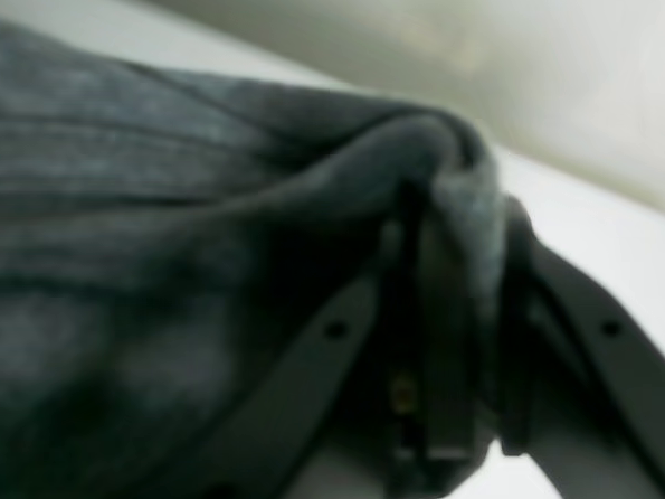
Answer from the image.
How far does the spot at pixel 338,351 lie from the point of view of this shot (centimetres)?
about 8.2 centimetres
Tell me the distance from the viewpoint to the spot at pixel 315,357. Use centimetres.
about 8.2 centimetres
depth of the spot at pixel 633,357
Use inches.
about 2.8 inches
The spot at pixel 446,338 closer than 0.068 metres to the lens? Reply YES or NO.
NO
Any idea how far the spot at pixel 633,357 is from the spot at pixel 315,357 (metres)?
about 0.041 metres
